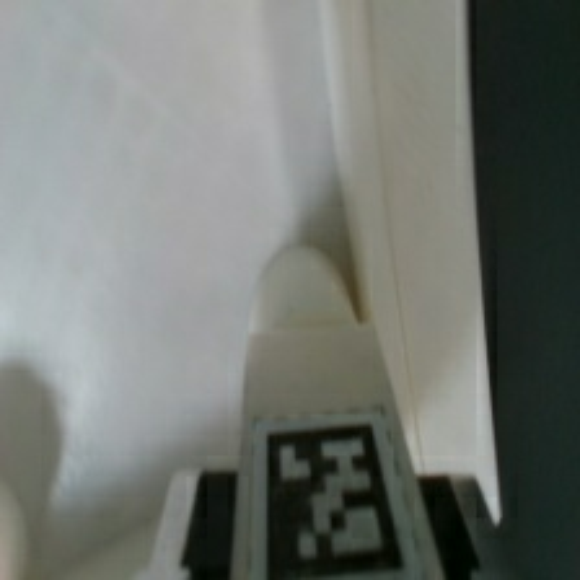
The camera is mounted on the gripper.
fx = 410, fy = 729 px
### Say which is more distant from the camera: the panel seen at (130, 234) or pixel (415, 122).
the panel seen at (130, 234)

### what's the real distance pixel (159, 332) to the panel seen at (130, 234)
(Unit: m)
0.019 metres

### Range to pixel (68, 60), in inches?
4.3 inches

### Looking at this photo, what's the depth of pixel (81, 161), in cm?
11.5 centimetres

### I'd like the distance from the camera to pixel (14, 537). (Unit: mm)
138 millimetres

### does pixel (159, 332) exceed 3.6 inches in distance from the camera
yep

